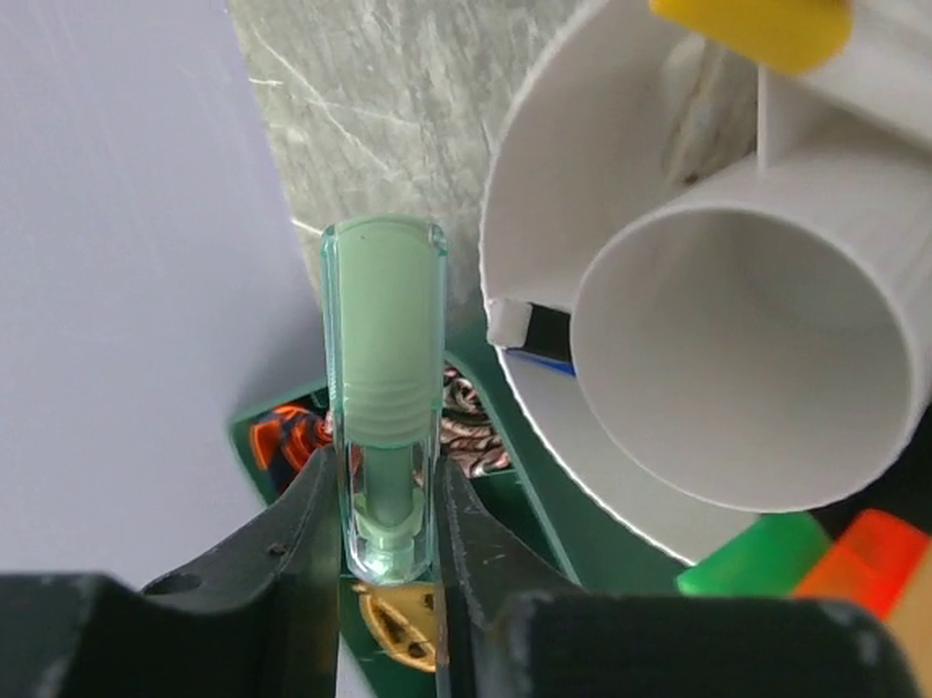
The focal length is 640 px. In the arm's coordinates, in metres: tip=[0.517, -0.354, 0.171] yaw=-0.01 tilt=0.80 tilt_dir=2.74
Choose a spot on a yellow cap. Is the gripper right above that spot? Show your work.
Yellow cap: at (793, 36)
Going straight down, the gripper lands at: (396, 469)
Error right in the picture: about 0.043 m
Error up in the picture: about 0.089 m
Picture right, in the arm's axes = (cos(yaw), sin(yaw)) = (cos(-0.01), sin(-0.01)) = (1.000, -0.010)
Picture up, in the arm's axes = (-sin(yaw), cos(yaw)) = (0.010, 1.000)
Move = error right * picture right + error up * picture up = 0.043 * (1.000, -0.010) + 0.089 * (0.010, 1.000) = (0.044, 0.089) m
Goal = tip + move = (0.517, -0.354) + (0.044, 0.089) = (0.561, -0.265) m
Distance to move = sqrt(0.044^2 + 0.089^2) = 0.099 m
Lined up (within 0.02 m)? 0.099 >= 0.02, so no
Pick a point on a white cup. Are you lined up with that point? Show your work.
White cup: at (695, 366)
Going straight down, the gripper lands at: (396, 469)
Error right in the picture: about 0.044 m
Error up in the picture: about 0.026 m
Picture right, in the arm's axes = (cos(yaw), sin(yaw)) = (cos(-0.01), sin(-0.01)) = (1.000, -0.010)
Picture up, in the arm's axes = (-sin(yaw), cos(yaw)) = (0.010, 1.000)
Move = error right * picture right + error up * picture up = 0.044 * (1.000, -0.010) + 0.026 * (0.010, 1.000) = (0.044, 0.026) m
Goal = tip + move = (0.517, -0.354) + (0.044, 0.026) = (0.561, -0.328) m
Distance to move = sqrt(0.044^2 + 0.026^2) = 0.051 m
Lined up (within 0.02 m)? 0.051 >= 0.02, so no
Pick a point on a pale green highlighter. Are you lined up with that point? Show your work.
Pale green highlighter: at (382, 260)
Going straight down, the gripper lands at: (396, 469)
Error right in the picture: about -0.008 m
Error up in the picture: about 0.048 m
Picture right, in the arm's axes = (cos(yaw), sin(yaw)) = (cos(-0.01), sin(-0.01)) = (1.000, -0.010)
Picture up, in the arm's axes = (-sin(yaw), cos(yaw)) = (0.010, 1.000)
Move = error right * picture right + error up * picture up = -0.008 * (1.000, -0.010) + 0.048 * (0.010, 1.000) = (-0.008, 0.048) m
Goal = tip + move = (0.517, -0.354) + (-0.008, 0.048) = (0.509, -0.306) m
Distance to move = sqrt((-0.008)^2 + 0.048^2) = 0.049 m
Lined up (within 0.02 m)? 0.049 >= 0.02, so no
